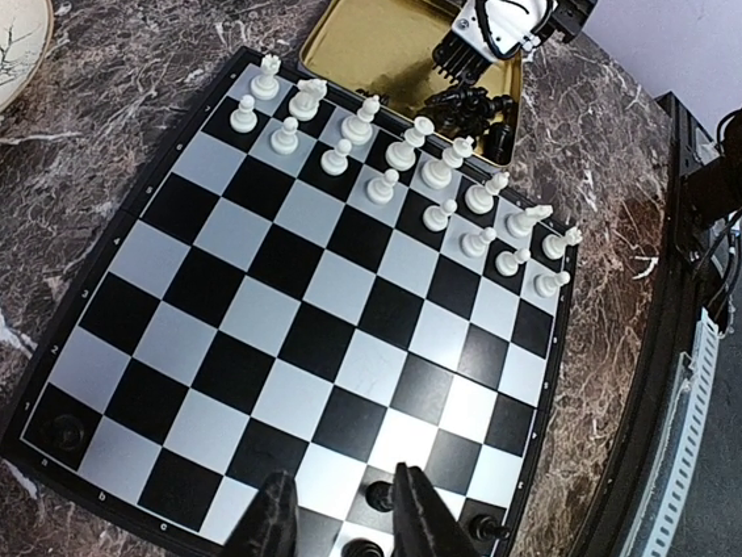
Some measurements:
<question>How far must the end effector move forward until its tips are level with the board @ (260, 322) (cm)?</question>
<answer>Approx. 12.3 cm.</answer>
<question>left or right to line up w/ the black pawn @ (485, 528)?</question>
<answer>Right.</answer>
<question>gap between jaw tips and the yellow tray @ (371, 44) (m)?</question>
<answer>Approx. 0.327 m.</answer>
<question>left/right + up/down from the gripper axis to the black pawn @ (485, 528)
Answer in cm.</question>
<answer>7.8 cm to the right / 13.4 cm down.</answer>
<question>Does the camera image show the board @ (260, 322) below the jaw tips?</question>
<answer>No.</answer>
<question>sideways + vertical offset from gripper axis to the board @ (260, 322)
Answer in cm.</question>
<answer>4.0 cm to the left / 3.5 cm down.</answer>
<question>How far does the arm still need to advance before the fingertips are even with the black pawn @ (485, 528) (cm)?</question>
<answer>Approx. 6.2 cm.</answer>
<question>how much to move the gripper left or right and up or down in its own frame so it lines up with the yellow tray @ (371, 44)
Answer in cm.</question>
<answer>2.4 cm to the right / 10.0 cm up.</answer>
